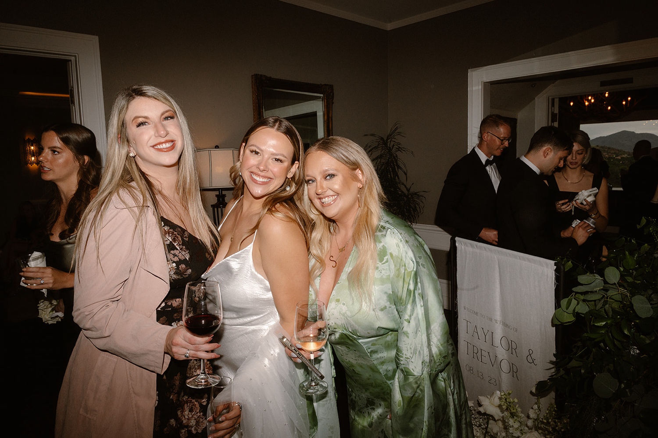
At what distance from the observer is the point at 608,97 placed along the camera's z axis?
251 inches

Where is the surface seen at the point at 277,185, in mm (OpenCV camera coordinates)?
(-223, -148, 1778)

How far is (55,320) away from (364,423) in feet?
6.50

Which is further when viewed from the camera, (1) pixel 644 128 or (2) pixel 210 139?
(1) pixel 644 128

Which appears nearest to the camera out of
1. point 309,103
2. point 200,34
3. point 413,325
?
point 413,325

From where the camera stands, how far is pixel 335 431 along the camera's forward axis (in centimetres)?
181

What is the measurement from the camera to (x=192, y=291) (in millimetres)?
1308

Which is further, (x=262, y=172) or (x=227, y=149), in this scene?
(x=227, y=149)

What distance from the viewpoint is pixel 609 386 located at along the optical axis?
1247 millimetres

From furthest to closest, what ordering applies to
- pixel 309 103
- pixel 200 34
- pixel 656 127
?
pixel 656 127, pixel 309 103, pixel 200 34

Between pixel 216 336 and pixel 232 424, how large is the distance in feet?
1.54

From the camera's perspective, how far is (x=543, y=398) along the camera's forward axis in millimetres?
2027

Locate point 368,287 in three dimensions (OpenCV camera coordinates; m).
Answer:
(0.16, 0.28, 1.66)

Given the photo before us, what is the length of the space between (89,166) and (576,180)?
4.14m

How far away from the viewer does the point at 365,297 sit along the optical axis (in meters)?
1.67

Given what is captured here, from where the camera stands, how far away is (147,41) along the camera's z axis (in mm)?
3562

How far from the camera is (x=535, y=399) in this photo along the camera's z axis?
2092mm

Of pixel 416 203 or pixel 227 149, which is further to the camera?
pixel 416 203

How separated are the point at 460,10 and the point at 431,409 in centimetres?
473

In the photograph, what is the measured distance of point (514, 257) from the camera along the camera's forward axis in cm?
209

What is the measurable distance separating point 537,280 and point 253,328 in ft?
4.52

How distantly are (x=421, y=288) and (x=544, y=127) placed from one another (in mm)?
2113

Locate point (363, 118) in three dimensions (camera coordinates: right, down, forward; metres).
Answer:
(0.47, -1.36, 5.46)
